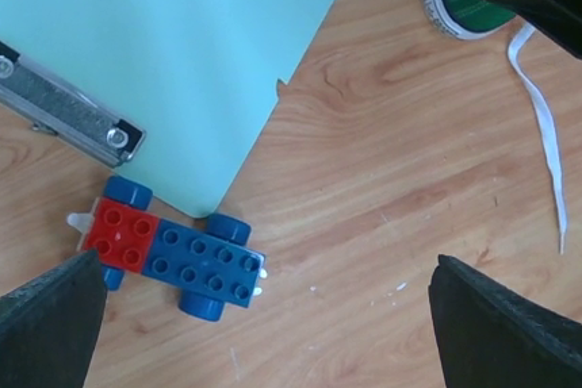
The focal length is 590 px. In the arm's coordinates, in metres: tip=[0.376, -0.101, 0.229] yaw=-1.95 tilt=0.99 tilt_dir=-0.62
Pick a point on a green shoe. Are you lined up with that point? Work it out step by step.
Green shoe: at (462, 14)
Spot straight below the gripper: (155, 244)
Gap right in the image ≈ 0.210 m
Gap up in the image ≈ 0.159 m
Image right, in the arm's axes = (cos(yaw), sin(yaw)) = (cos(-1.95), sin(-1.95)) = (-0.370, -0.929)
Image up, in the arm's axes = (-sin(yaw), cos(yaw)) = (0.929, -0.370)
Move = gap right × image right + gap up × image up = 0.210 × (-0.370, -0.929) + 0.159 × (0.929, -0.370) = (0.070, -0.254) m
Target = tip + move = (0.376, -0.101) + (0.070, -0.254) = (0.446, -0.355) m
Distance to move = √(0.070² + (-0.254)²) = 0.263 m
Lined up (within 0.02 m)? 0.263 ≥ 0.02, so no
